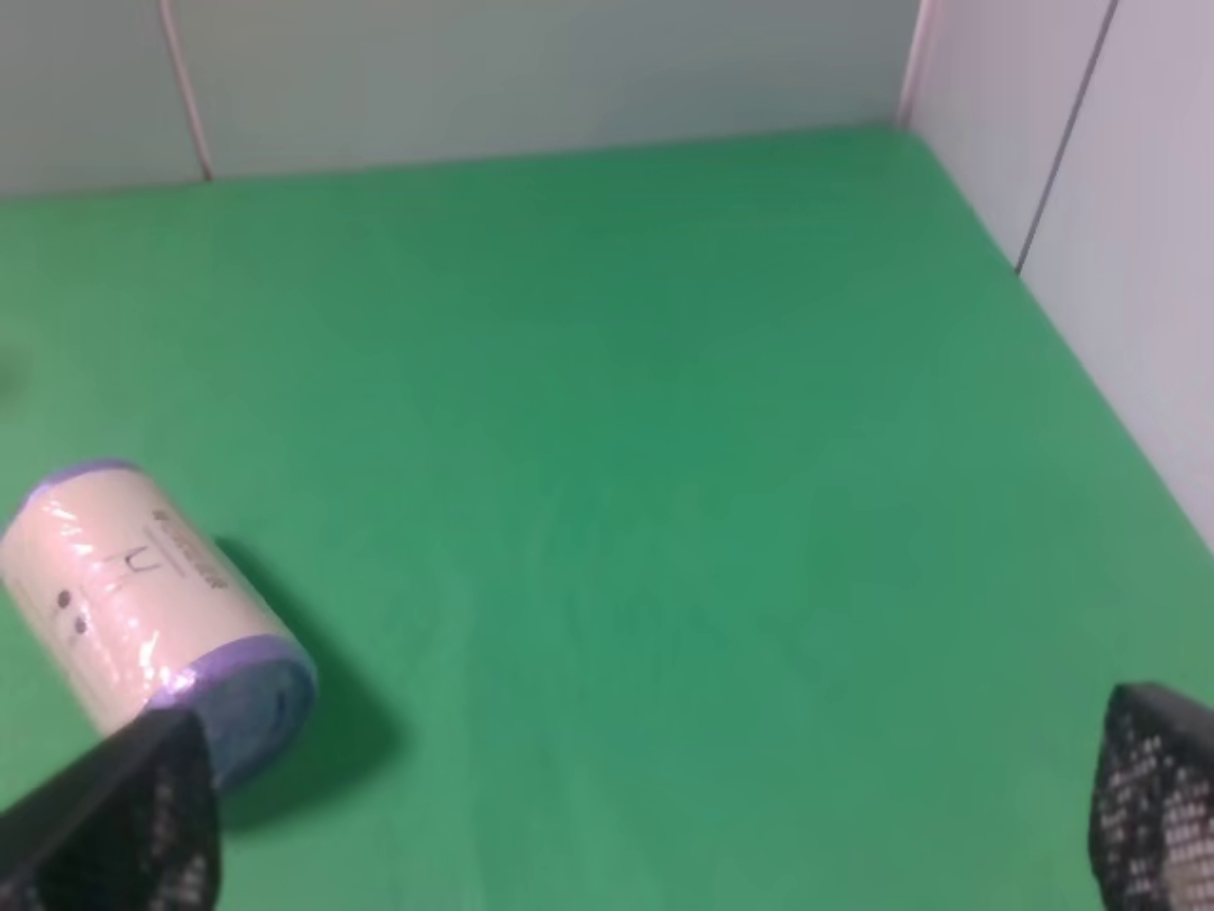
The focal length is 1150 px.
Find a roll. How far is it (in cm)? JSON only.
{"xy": [145, 615], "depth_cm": 36.0}
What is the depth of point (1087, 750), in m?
0.410
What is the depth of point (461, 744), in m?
0.400
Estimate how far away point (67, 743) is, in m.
0.394
